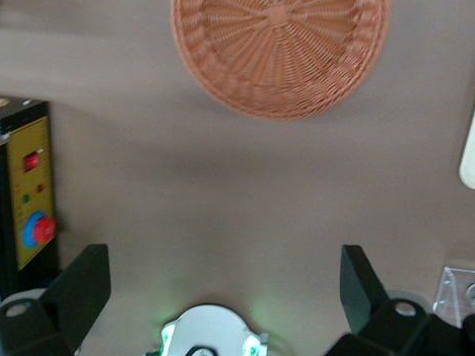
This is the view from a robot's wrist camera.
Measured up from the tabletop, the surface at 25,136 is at 0.074 m.
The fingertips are 0.464 m off the tabletop.
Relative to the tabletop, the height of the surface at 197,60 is 0.041 m.
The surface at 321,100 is 0.045 m above the tabletop.
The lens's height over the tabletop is 0.604 m.
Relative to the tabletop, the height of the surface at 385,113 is 0.000 m.
